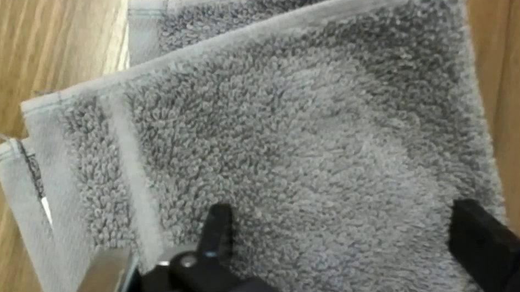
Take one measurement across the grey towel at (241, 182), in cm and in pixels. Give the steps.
Real span ≈ 16.2 cm
Edge pixels: (102, 208), (488, 138)
Span in the image = √((488 - 102)² + (208 - 138)²) = 392 px
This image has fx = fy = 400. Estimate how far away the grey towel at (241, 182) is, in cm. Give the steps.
Depth = focal length × real span / span in the image = 400 × 16.2 / 392 = 16.5 cm
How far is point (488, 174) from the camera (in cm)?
16.7
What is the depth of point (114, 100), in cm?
16.6
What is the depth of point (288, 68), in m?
0.164
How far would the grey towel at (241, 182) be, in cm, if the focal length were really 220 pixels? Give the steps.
Depth = focal length × real span / span in the image = 220 × 16.2 / 392 = 9.1 cm
